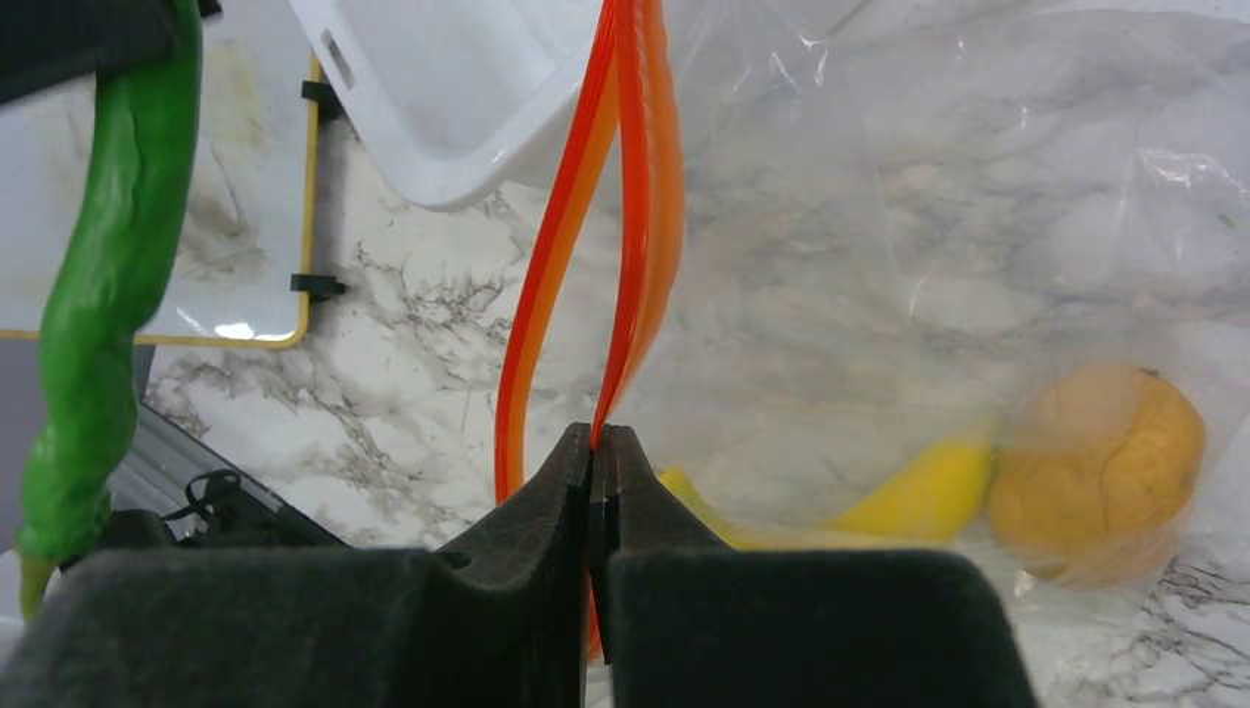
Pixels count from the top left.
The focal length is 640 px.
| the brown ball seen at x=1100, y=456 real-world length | 9.6 cm |
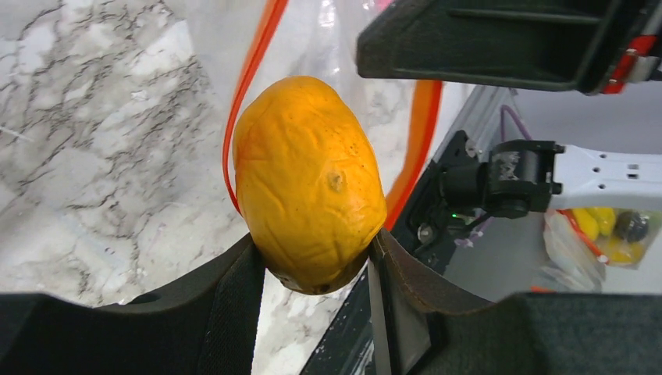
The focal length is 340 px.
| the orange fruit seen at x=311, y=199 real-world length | 7.1 cm |
